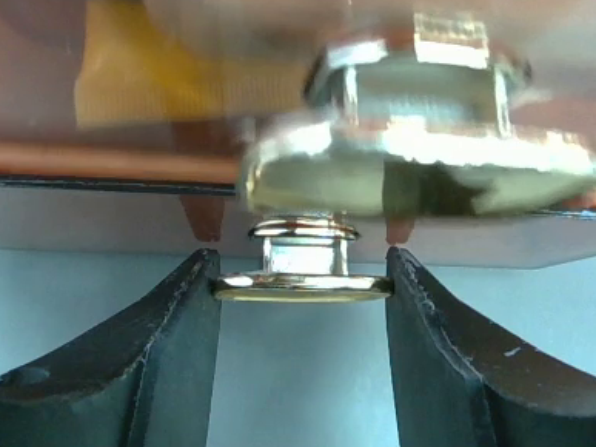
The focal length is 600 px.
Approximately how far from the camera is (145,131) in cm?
8.8

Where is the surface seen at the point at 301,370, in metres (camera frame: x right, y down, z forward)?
(0.001, 0.041, 0.170)

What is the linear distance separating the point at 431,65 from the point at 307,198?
23 millimetres

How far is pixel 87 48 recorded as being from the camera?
67 mm

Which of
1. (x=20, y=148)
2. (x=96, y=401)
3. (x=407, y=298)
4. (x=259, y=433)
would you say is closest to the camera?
(x=96, y=401)

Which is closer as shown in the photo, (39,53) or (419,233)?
(39,53)

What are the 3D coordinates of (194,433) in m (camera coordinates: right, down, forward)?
(-0.018, 0.037, 0.109)

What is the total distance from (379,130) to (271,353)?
0.411ft

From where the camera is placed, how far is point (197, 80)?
7.4 centimetres

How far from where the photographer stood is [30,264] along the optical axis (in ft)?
0.535

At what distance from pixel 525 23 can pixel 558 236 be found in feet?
0.279

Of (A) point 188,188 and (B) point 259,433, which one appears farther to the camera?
(B) point 259,433

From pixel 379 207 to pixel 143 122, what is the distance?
0.036 metres

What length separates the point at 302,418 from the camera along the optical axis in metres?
0.168

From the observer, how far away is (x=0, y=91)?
77 mm

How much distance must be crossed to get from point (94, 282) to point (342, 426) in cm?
7.9

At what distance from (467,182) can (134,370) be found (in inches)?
1.85

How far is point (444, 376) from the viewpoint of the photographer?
8.0cm

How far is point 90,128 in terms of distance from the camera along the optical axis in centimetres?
8.7

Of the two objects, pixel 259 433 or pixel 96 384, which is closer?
pixel 96 384

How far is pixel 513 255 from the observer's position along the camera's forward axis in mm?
162

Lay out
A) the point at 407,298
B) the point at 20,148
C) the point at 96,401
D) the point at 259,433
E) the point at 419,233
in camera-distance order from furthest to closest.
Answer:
the point at 259,433, the point at 419,233, the point at 407,298, the point at 20,148, the point at 96,401

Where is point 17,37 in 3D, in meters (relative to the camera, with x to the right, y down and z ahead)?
(-0.031, -0.021, 0.066)
